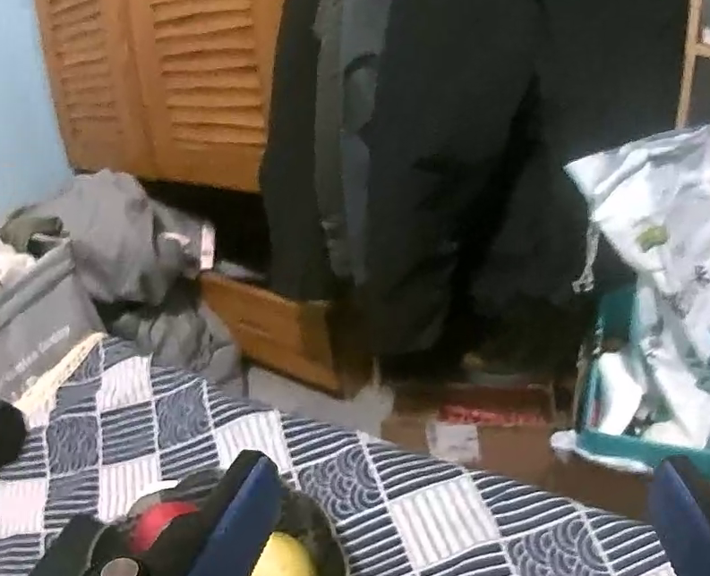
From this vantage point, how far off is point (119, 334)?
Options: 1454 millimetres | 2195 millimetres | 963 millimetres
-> 963 millimetres
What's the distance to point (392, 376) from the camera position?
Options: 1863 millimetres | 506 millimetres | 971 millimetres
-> 971 millimetres
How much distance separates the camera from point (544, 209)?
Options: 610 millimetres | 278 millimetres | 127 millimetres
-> 610 millimetres
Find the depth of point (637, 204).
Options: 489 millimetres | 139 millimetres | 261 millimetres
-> 489 millimetres
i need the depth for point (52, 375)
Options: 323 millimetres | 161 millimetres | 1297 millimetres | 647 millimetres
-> 647 millimetres
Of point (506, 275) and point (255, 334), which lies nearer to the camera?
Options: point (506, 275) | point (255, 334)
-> point (506, 275)
